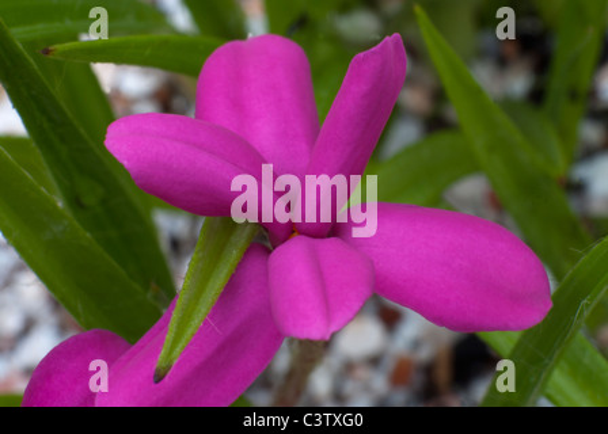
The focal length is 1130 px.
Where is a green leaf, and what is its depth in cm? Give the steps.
Location: (509, 163)
Edge pixels: (417, 8), (572, 266)
Span in the image = √((572 - 417)² + (266 - 8)²) = 301 px
Physical span ≈ 2.4 cm
Distance = focal length · physical span / span in the image = 1130 · 2.4 / 301 = 9.0 cm
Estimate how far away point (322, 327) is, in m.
0.054
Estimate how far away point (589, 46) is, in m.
0.109
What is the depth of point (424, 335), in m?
0.125
